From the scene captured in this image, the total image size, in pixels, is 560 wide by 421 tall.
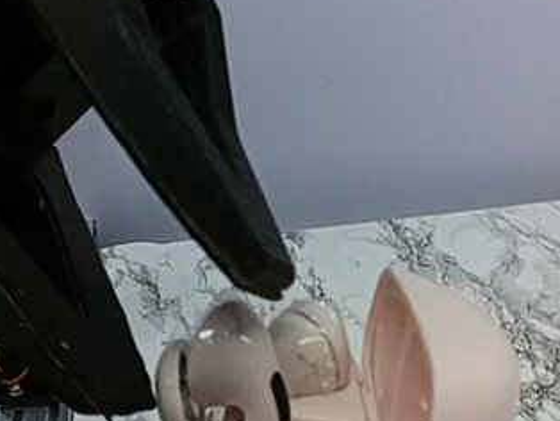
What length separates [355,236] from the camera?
0.695m

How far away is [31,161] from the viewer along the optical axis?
120 millimetres

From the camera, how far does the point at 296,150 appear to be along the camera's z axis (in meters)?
0.742

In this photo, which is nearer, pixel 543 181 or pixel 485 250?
pixel 485 250

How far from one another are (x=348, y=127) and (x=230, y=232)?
687 millimetres

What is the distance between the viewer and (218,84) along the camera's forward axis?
106 millimetres

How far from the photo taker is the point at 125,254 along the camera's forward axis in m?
0.664

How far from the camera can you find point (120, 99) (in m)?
0.070

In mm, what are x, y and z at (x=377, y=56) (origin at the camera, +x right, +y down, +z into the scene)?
(116, -184, 714)

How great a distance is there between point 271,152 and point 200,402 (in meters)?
0.666

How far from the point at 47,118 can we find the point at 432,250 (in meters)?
0.579

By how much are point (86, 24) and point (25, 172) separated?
0.181ft

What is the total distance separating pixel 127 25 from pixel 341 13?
2.139 ft

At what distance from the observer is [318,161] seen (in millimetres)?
754

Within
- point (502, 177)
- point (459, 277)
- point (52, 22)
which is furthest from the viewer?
point (502, 177)

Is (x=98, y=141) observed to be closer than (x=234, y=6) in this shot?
No

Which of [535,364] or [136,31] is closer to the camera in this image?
[136,31]

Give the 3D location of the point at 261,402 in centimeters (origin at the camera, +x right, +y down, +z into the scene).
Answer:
(-0.2, 2.5, 7.7)

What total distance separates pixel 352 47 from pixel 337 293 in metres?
0.295

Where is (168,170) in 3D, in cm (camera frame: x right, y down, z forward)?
(-1.3, -0.5, 7.0)

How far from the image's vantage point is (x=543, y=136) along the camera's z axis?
812 mm

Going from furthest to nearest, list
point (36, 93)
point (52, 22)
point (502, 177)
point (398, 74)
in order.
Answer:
point (502, 177), point (398, 74), point (36, 93), point (52, 22)

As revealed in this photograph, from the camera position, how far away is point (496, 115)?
2.563ft
